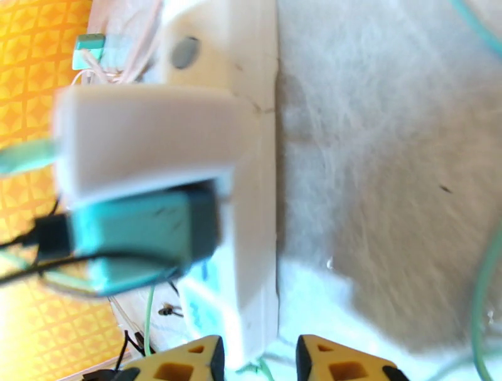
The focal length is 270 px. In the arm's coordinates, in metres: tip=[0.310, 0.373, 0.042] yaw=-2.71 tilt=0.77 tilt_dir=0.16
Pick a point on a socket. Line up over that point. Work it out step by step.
Socket: pixel (257, 207)
Going straight down, the gripper lands at: (311, 300)
Offset right in the image ≈ -0.015 m
Offset up in the image ≈ 0.044 m
Image right, in the arm's axes = (cos(yaw), sin(yaw)) = (cos(-2.71), sin(-2.71)) = (-0.908, -0.418)
Image up, in the arm's axes = (-sin(yaw), cos(yaw)) = (0.418, -0.908)
Move = offset right * image right + offset up * image up = -0.015 * (-0.908, -0.418) + 0.044 * (0.418, -0.908) = (0.032, -0.034) m
New position = tip + move = (0.310, 0.373) + (0.032, -0.034) = (0.342, 0.339) m
Length of the move = sqrt(0.032^2 + (-0.034)^2) = 0.047 m
Already lined up (within 0.02 m)? 0.047 >= 0.02, so no
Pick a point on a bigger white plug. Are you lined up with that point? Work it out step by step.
Bigger white plug: pixel (145, 137)
Going straight down, the gripper lands at: (311, 300)
Offset right in the image ≈ -0.012 m
Offset up in the image ≈ 0.072 m
Image right, in the arm's axes = (cos(yaw), sin(yaw)) = (cos(-2.71), sin(-2.71)) = (-0.908, -0.418)
Image up, in the arm's axes = (-sin(yaw), cos(yaw)) = (0.418, -0.908)
Move = offset right * image right + offset up * image up = -0.012 * (-0.908, -0.418) + 0.072 * (0.418, -0.908) = (0.041, -0.060) m
New position = tip + move = (0.310, 0.373) + (0.041, -0.060) = (0.351, 0.313) m
Length of the move = sqrt(0.041^2 + (-0.060)^2) = 0.073 m
Lined up (within 0.02 m)? 0.073 >= 0.02, so no
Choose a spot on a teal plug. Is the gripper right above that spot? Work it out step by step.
Teal plug: pixel (147, 232)
Going straight down, the gripper lands at: (311, 300)
Offset right in the image ≈ -0.019 m
Offset up in the image ≈ 0.045 m
Image right, in the arm's axes = (cos(yaw), sin(yaw)) = (cos(-2.71), sin(-2.71)) = (-0.908, -0.418)
Image up, in the arm's axes = (-sin(yaw), cos(yaw)) = (0.418, -0.908)
Move = offset right * image right + offset up * image up = -0.019 * (-0.908, -0.418) + 0.045 * (0.418, -0.908) = (0.036, -0.033) m
New position = tip + move = (0.310, 0.373) + (0.036, -0.033) = (0.346, 0.340) m
Length of the move = sqrt(0.036^2 + (-0.033)^2) = 0.049 m
Lined up (within 0.02 m)? 0.049 >= 0.02, so no
